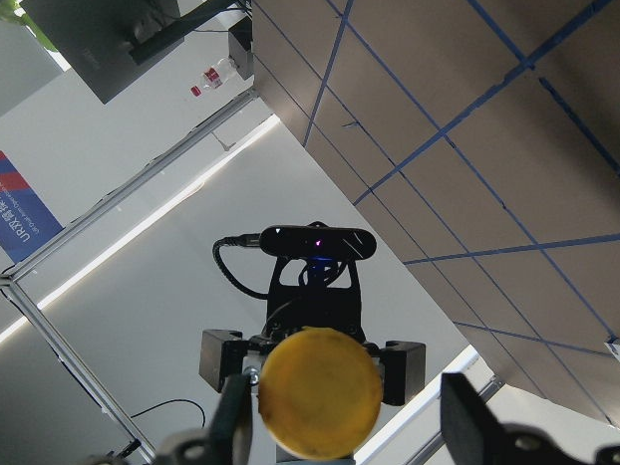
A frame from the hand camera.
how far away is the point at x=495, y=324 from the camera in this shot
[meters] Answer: 1.133
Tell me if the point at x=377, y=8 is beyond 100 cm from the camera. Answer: no
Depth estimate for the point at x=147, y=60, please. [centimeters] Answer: 120.4
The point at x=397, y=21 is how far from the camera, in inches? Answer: 25.1
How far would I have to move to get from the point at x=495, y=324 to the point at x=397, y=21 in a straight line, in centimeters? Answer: 78.9
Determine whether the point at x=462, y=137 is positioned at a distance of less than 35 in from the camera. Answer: yes
